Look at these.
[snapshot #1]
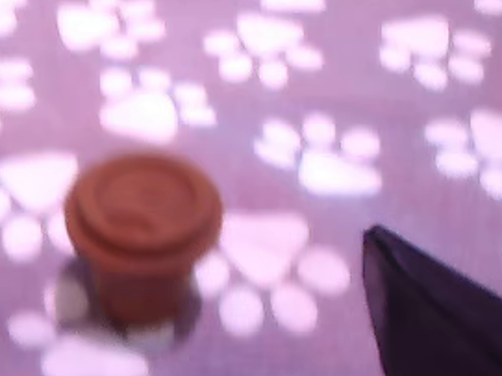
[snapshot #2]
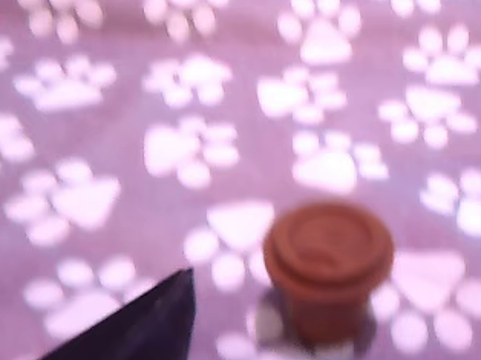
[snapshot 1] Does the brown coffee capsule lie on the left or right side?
Left.
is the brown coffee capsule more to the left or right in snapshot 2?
Right.
